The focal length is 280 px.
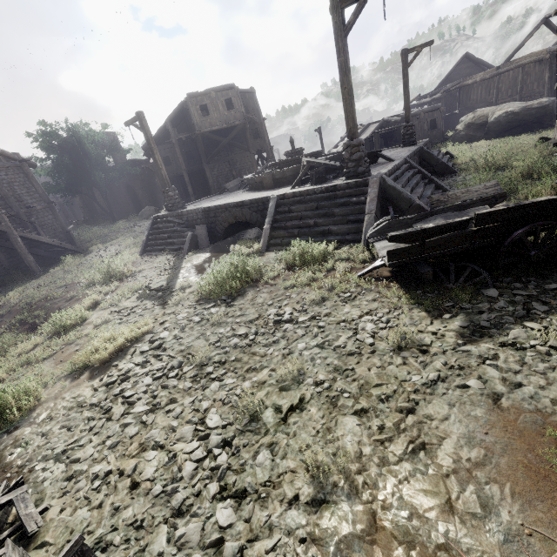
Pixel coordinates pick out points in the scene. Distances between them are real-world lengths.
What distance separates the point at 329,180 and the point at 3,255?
1956 cm

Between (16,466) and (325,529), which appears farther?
(16,466)

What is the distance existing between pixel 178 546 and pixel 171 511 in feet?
1.12

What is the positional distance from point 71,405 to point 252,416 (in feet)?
11.0

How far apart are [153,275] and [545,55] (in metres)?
35.8

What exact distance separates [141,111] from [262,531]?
16.2 metres

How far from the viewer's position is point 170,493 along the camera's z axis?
291 centimetres

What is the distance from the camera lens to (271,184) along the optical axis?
44.6ft

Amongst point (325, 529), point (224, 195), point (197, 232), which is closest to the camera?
point (325, 529)

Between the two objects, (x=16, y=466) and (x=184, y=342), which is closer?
(x=16, y=466)

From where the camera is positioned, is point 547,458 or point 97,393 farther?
point 97,393

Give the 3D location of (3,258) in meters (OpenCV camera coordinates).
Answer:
(-16.50, -1.18, 16.73)

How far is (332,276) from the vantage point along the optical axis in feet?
22.0

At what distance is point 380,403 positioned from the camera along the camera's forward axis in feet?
10.8

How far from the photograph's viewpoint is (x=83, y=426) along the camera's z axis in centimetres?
416

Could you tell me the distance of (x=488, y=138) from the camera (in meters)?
22.3

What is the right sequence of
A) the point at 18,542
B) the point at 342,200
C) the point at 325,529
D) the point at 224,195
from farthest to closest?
1. the point at 224,195
2. the point at 342,200
3. the point at 18,542
4. the point at 325,529

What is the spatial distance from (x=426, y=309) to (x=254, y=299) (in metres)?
3.59

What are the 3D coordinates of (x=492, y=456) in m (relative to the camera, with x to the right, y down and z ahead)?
(1.94, 1.62, 2.53)

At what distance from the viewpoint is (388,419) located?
309 cm

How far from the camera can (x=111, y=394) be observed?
467 cm

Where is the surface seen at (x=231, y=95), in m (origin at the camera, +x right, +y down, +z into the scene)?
(-4.25, -16.71, 25.41)

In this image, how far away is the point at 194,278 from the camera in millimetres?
8992
